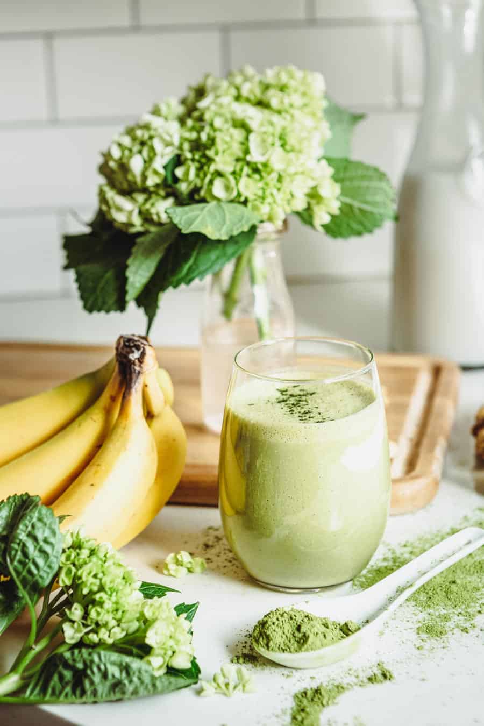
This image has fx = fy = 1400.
Is the yellow banana near [113, 473] or the glass bottle vase near [241, 317] the nearer one?
Answer:
the yellow banana
Which is farther from the spot the photo was taken from, the green leaf near [101, 678] or the hydrangea flower cluster near [226, 150]?
Answer:
the hydrangea flower cluster
Which object lies further away from the lens, the stemless wine glass near [303, 462] or the point at [340, 1]?
Answer:
the point at [340, 1]
Find the difference in distance from the camera, the point at [76, 16] versus the matcha powder pile near [298, 631].
Answer:
45 cm
